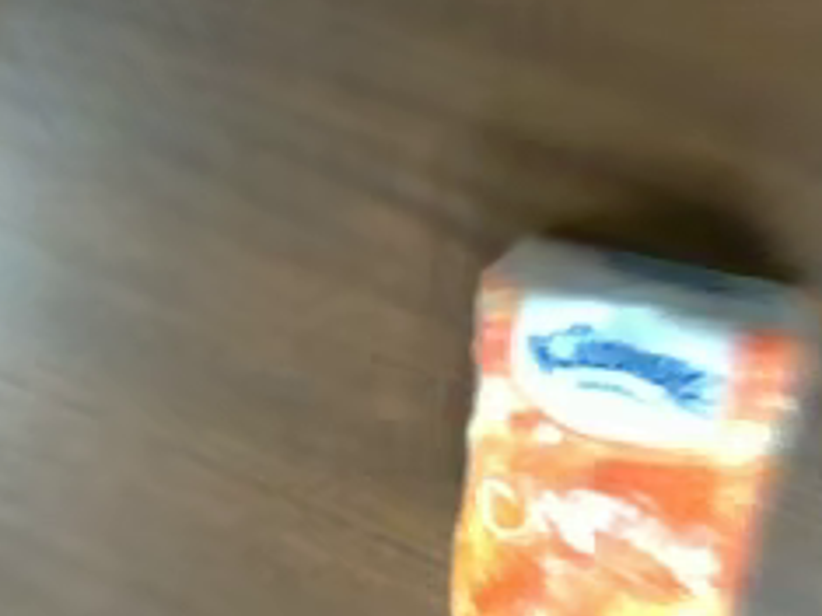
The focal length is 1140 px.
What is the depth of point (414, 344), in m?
0.204
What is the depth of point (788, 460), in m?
0.196
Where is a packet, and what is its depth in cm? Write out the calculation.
Position in the image: (641, 355)
Endpoints: (470, 430), (767, 496)
Size in pixels = √((767 - 470)² + (496 - 430)²) = 304 px
True size ≈ 4.5 cm
Depth = focal length · true size / size in pixels = 1140 · 4.5 / 304 = 16.9 cm
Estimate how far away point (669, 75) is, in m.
0.173
